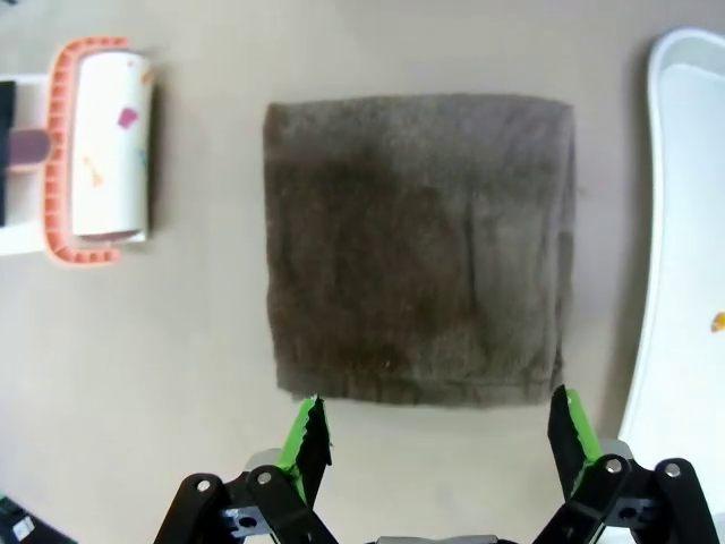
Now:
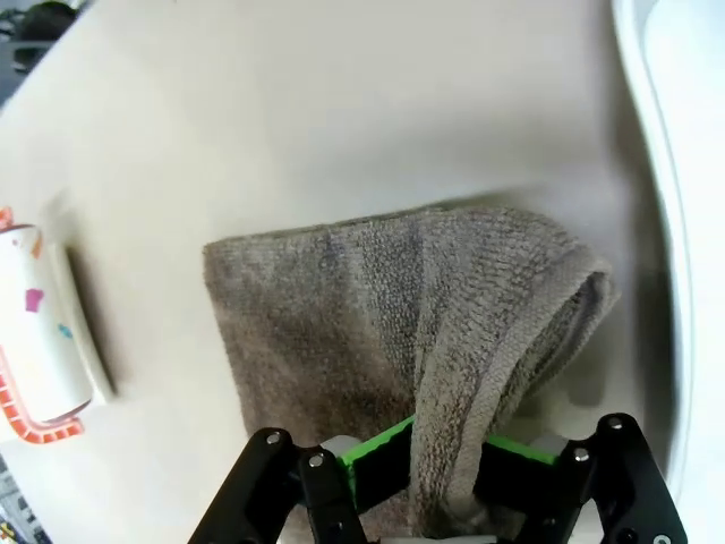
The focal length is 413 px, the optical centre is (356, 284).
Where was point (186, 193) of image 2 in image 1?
[326, 77]
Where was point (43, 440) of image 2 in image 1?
[74, 259]
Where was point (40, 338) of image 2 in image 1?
[117, 155]
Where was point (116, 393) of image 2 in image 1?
[155, 239]
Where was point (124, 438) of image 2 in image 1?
[140, 288]
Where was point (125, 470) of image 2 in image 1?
[121, 327]
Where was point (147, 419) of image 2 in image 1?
[186, 268]
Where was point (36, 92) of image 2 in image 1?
out of view
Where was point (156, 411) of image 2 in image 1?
[203, 260]
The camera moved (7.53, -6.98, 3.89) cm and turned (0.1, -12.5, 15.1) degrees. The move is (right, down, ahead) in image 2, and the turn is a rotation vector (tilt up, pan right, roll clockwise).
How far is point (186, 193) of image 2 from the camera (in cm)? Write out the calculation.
Same point in image 1: (326, 77)
Lens distortion: too large to triangulate
Estimated depth ~ 17.1 cm
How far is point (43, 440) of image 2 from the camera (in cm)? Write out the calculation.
Same point in image 1: (74, 259)
Lens distortion: too large to triangulate
Estimated depth ~ 18.1 cm
